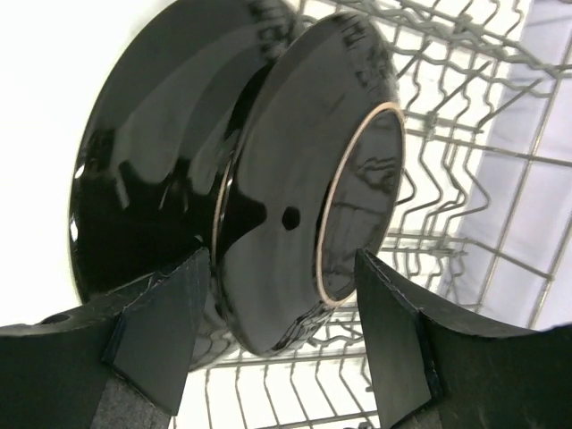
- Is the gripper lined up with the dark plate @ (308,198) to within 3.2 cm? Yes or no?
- yes
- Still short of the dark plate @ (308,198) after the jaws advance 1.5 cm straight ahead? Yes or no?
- yes
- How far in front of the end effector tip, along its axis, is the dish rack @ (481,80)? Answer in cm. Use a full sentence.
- To be level with the dish rack @ (481,80), the gripper must still advance 23.2 cm.
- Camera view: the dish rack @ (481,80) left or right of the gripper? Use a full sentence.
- The side of the gripper that the dish rack @ (481,80) is on is the right.
